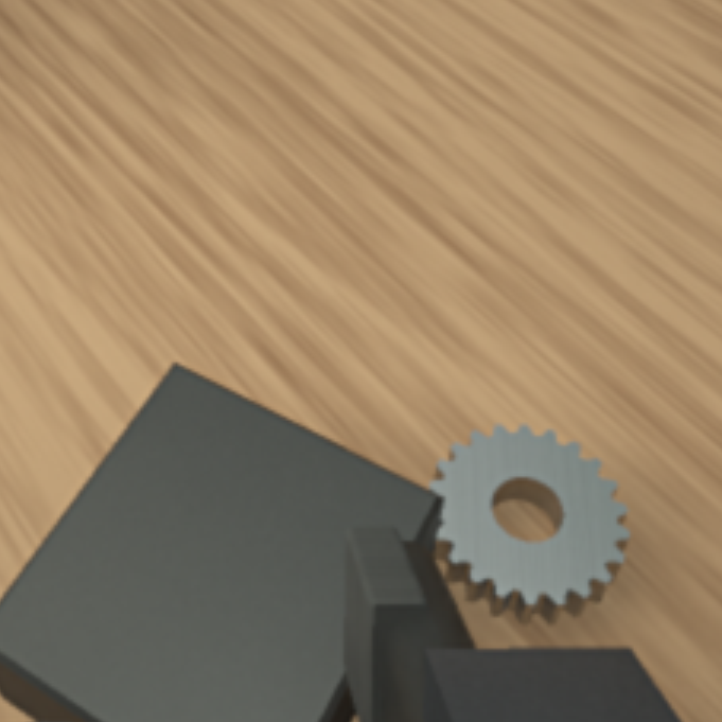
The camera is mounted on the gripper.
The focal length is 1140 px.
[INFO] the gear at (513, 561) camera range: 200 millimetres
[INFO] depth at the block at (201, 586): 175 millimetres
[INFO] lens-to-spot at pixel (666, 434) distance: 225 millimetres
